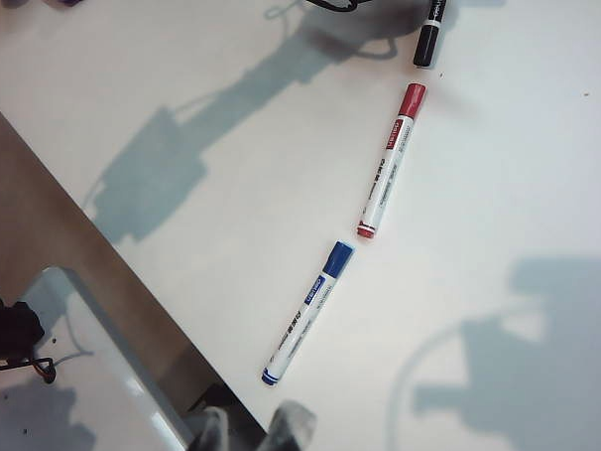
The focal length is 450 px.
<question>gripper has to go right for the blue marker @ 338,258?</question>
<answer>yes</answer>
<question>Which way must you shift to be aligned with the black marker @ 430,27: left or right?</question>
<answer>right</answer>
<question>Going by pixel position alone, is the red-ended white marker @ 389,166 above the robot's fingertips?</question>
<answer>yes</answer>
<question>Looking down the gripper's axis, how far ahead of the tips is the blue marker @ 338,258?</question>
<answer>approximately 27.3 cm</answer>
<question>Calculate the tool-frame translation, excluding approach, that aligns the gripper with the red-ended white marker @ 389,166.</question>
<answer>8.9 cm to the right and 7.5 cm down</answer>
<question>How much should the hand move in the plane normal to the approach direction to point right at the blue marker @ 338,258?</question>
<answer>4.5 cm to the right and 14.6 cm down</answer>
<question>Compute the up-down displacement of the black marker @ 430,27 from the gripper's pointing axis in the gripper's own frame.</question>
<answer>3.0 cm up</answer>
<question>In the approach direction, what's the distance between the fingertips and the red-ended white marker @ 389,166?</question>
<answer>approximately 31.7 cm</answer>
